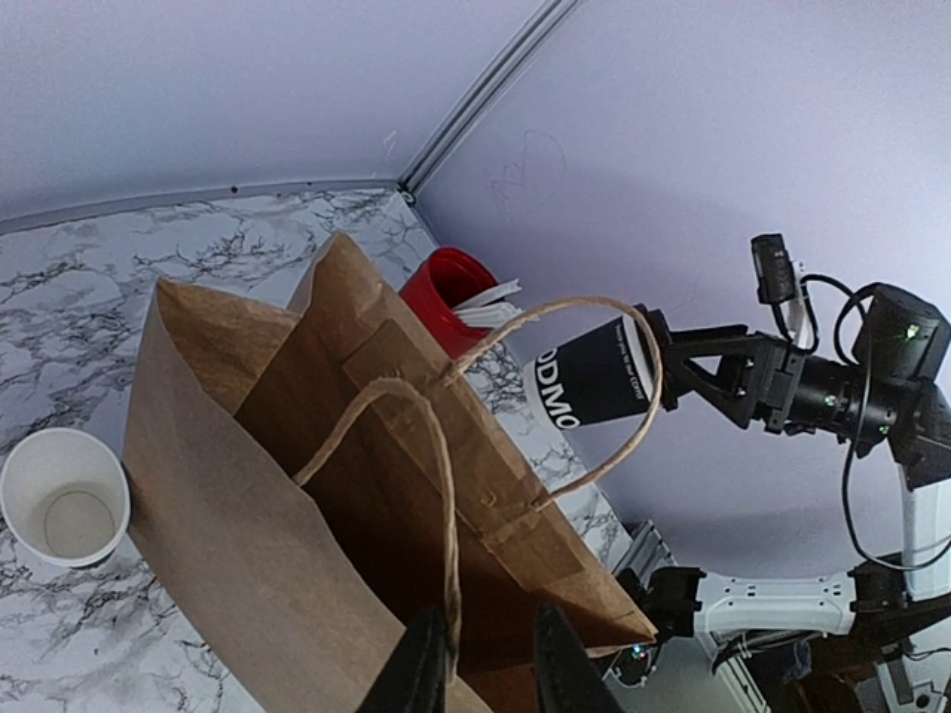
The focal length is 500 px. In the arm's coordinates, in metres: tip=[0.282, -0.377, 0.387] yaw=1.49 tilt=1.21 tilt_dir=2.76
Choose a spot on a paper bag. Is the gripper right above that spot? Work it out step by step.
Paper bag: at (239, 545)
Spot straight below the gripper: (216, 656)
Error right in the image ~ -0.029 m, ignoring height (the point only appears right of the landing spot because of the viewpoint)
Error up in the image ~ 0.046 m
Image right, in the arm's axes = (cos(yaw), sin(yaw)) = (cos(1.49), sin(1.49)) = (0.081, 0.997)
Image up, in the arm's axes = (-sin(yaw), cos(yaw)) = (-0.997, 0.081)
Move = error right * image right + error up * image up = -0.029 * (0.081, 0.997) + 0.046 * (-0.997, 0.081) = (-0.048, -0.025) m
Target = tip + move = (0.282, -0.377) + (-0.048, -0.025) = (0.234, -0.402) m
Distance to move = sqrt((-0.048)**2 + (-0.025)**2) = 0.054 m
Lined up (within 0.02 m)? 0.054 >= 0.02, so no
